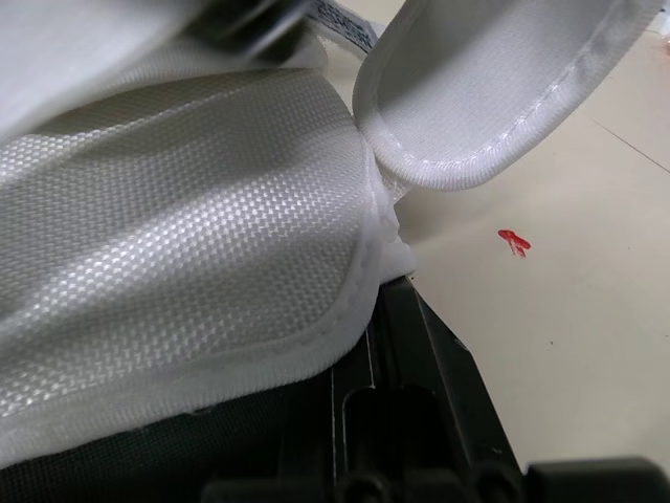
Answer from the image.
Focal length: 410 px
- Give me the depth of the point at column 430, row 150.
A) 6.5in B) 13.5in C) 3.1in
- C
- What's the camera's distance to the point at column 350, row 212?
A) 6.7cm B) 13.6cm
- A
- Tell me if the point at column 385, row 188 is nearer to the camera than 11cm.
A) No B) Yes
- B
